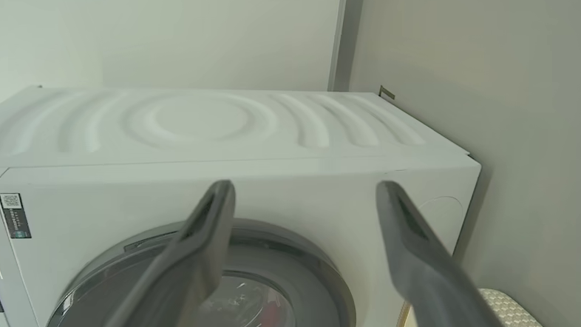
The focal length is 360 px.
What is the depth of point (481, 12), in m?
0.603
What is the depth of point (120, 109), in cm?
65.9
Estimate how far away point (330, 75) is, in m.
1.032
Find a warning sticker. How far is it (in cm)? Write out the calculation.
Pixel: (11, 200)
Edges: (8, 193), (20, 238)
Span in the image = √((20 − 8)² + (238 − 193)²) = 47 px
True span ≈ 5.7 cm
Distance from the camera = focal length × true span / span in the image = 360 × 5.7 / 47 = 43.7 cm
